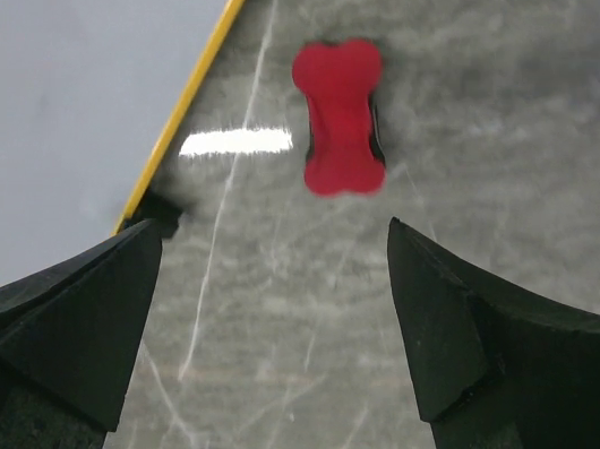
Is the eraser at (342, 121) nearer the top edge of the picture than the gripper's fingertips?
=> yes
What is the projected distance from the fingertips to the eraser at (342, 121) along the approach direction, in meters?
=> around 0.065 meters
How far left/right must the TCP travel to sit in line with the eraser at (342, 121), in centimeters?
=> right by 2.9 centimeters
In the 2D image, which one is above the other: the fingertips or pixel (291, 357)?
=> the fingertips
